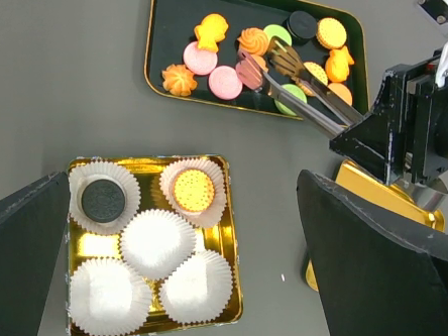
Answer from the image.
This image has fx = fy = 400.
Q: Would a straight-line move of 20 cm from the gripper's fingertips be too short to reach the small round cookies? True or false?
A: True
Q: Picture the gripper moving 20 cm forward the way it points: would its fingertips end up past the dark gold-rimmed tray at (185, 8)? True or false?
A: False
Q: To head to the dark gold-rimmed tray at (185, 8), should the small round cookies move down or up in the image?
A: up
